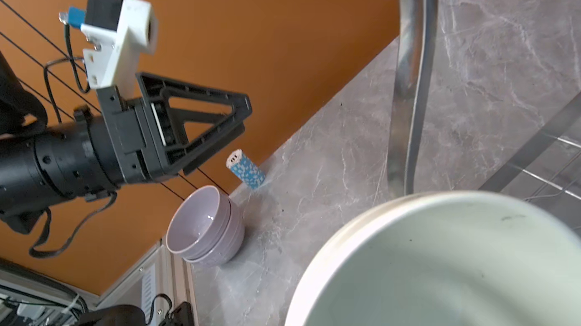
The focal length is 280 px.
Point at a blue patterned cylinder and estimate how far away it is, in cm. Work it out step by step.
Location: (248, 167)
Opposite edges: (230, 154), (261, 185)
Size in pixels = √((261 − 230)² + (185 − 154)²) = 44 px
Actual size ≈ 8.0 cm
Depth = focal length × actual size / size in pixels = 280 × 8.0 / 44 = 50.9 cm
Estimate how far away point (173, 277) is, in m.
0.541
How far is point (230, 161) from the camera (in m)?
0.522
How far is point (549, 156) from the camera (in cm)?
29.4
